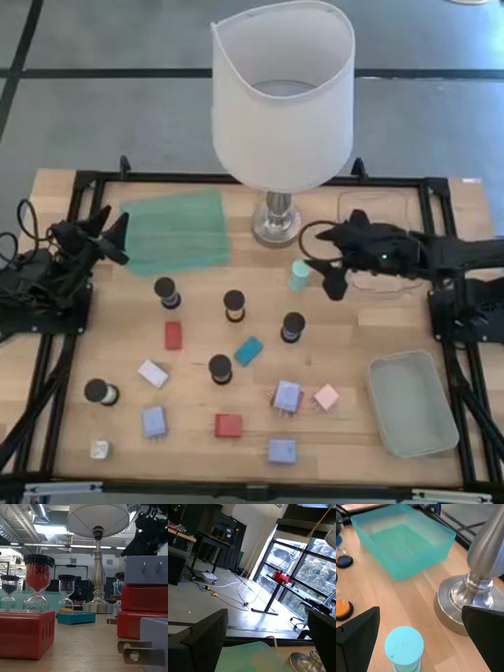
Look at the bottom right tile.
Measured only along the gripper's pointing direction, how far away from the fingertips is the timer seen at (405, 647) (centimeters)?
3.6 centimeters
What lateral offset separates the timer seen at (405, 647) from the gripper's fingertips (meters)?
Left 0.014 meters
